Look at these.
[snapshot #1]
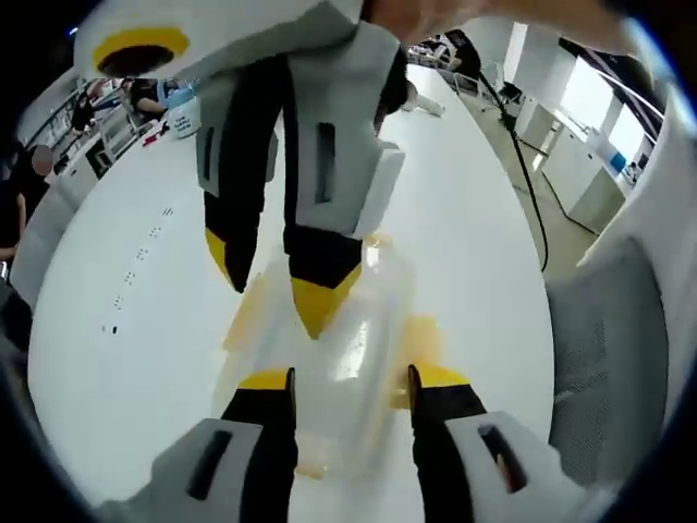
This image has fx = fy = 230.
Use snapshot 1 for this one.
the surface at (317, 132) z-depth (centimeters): 6.2
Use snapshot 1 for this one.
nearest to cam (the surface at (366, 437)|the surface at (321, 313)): surface at (321, 313)
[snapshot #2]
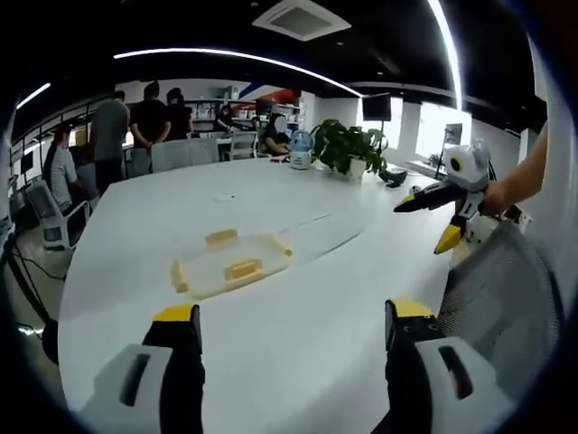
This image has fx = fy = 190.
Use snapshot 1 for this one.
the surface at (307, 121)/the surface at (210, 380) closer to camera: surface at (307, 121)
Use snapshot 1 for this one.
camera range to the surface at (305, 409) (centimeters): 17.3
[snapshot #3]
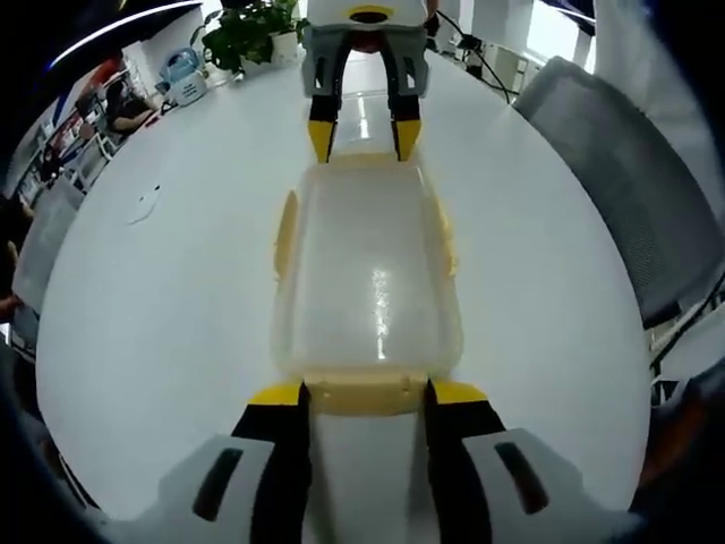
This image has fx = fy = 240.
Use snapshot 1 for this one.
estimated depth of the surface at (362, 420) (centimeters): 17.1
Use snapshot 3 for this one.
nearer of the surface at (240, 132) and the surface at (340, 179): surface at (340, 179)
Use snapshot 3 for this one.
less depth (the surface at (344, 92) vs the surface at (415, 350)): surface at (415, 350)
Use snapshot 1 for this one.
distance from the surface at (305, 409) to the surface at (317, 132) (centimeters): 20.7
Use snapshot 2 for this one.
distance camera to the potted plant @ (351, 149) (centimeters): 77.8
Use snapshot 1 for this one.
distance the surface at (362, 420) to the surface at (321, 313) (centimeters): 13.9
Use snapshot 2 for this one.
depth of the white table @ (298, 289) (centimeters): 26.9
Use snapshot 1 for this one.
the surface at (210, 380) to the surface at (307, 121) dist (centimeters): 23.5
